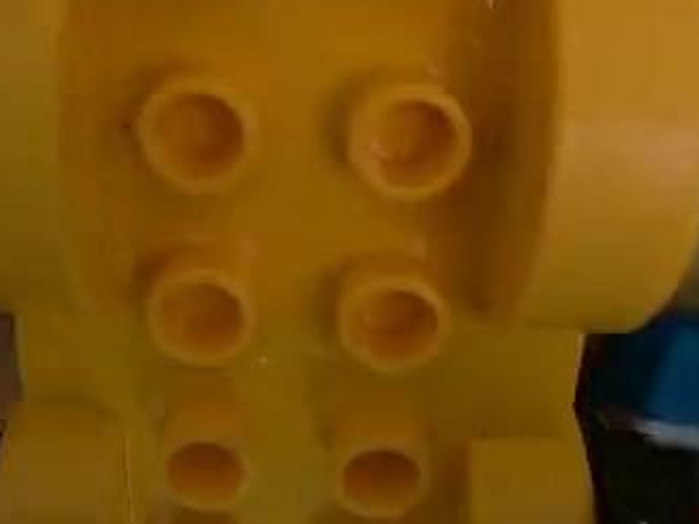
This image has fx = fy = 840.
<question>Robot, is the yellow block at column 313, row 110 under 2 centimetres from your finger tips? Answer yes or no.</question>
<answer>no</answer>
